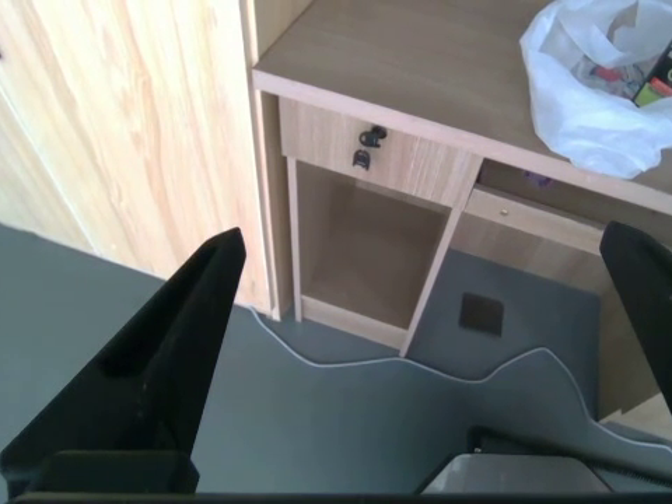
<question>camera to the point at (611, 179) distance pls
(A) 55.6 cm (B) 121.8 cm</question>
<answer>A</answer>
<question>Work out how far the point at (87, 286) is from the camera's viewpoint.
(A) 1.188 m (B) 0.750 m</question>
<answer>A</answer>
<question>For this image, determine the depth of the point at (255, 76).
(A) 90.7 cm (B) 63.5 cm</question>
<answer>B</answer>
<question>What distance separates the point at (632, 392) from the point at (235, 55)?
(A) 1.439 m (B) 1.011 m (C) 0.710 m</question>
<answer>B</answer>
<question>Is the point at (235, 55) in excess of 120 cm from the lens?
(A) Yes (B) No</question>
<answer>B</answer>
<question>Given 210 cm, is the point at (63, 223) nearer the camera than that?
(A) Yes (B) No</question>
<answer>A</answer>
